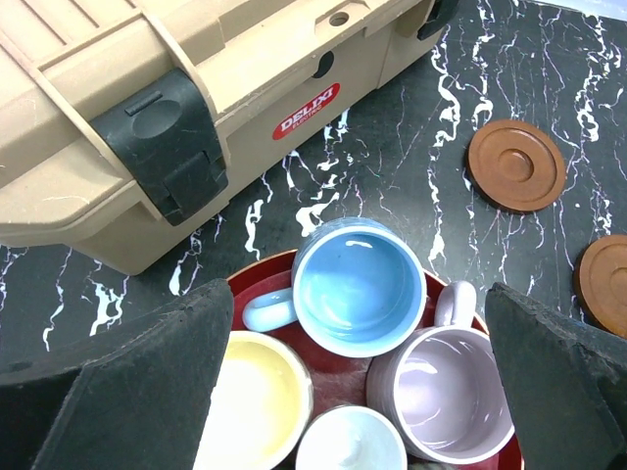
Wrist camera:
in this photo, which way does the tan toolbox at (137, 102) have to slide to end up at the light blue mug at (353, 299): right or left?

Right

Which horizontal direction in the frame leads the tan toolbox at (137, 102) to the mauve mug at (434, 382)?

Right

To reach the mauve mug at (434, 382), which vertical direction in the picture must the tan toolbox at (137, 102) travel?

Down

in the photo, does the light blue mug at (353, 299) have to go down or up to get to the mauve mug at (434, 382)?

Down

